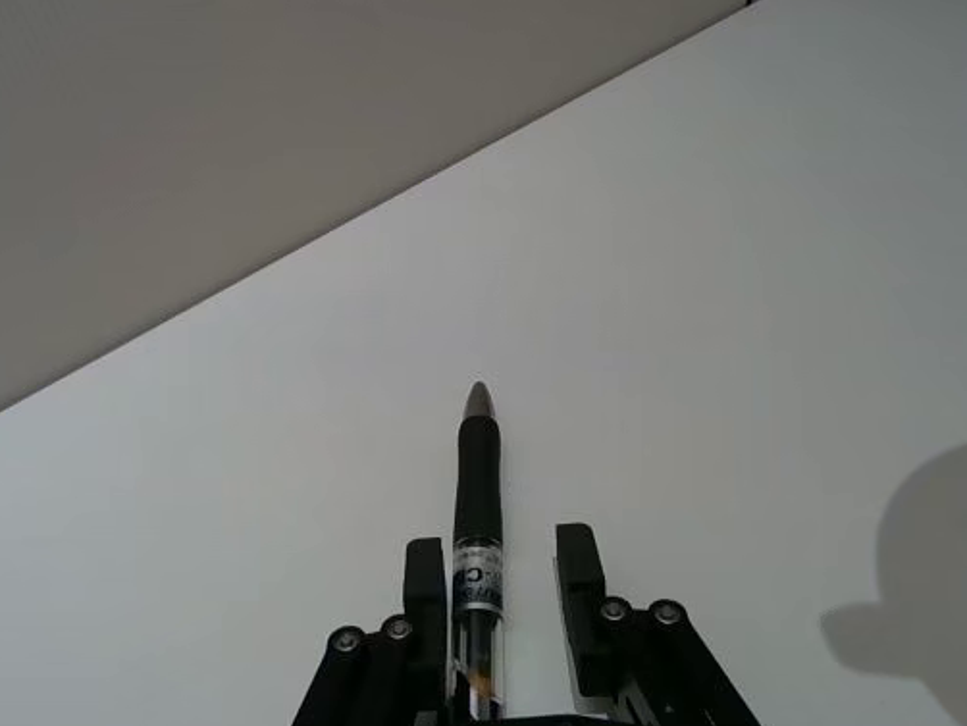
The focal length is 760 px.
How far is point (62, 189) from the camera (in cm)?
22.6
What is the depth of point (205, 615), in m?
0.18
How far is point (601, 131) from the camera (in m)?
0.32
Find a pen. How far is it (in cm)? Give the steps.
Pixel: (478, 501)
Opposite edges: (453, 550), (501, 550)
Size in the image = 501 - 453 = 48 px
Actual size: about 1.1 cm
Distance = focal length * actual size / size in the image = 760 * 1.1 / 48 = 17.4 cm
